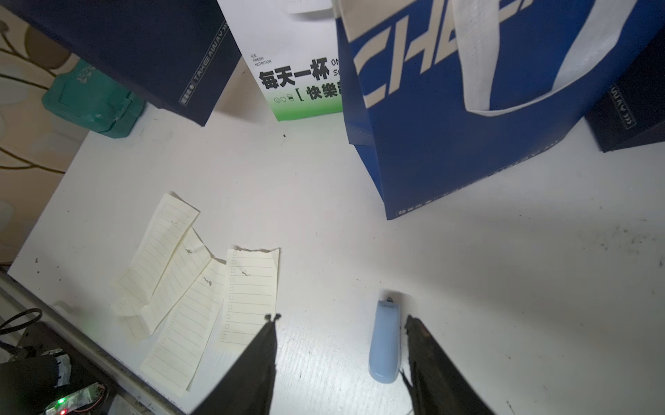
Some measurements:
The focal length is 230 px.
Operator: I want to know how far the spot at (299, 173) is from the camera. Give it in cm.
Robot: 31 cm.
Operator: I want to know how far the light-blue stapler @ (384, 341) is from the camera. Give it in cm.
Robot: 20 cm.
Operator: I want to know how far the white table @ (323, 201) is from the camera. Give it in cm.
Robot: 29 cm.
Operator: I want to know how far the spot at (470, 210) is from the camera. Give it in cm.
Robot: 25 cm.
